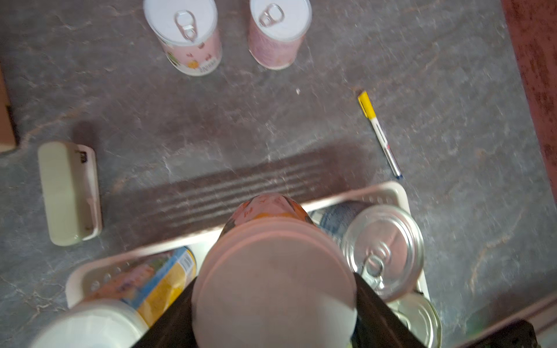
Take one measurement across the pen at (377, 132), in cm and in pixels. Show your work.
Actual size ≈ 14.2 cm
Edge pixels: (361, 93), (398, 179)
Apparent size = √((398 - 361)² + (179 - 93)²) = 94 px
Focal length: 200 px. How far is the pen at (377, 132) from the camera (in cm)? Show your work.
Distance = focal length × actual size / apparent size = 200 × 14.2 / 94 = 30.2 cm
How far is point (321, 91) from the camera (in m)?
0.305
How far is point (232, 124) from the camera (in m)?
0.278
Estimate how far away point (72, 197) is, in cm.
20.6
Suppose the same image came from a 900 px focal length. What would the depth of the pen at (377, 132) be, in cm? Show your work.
Distance = focal length × actual size / apparent size = 900 × 14.2 / 94 = 136.0 cm
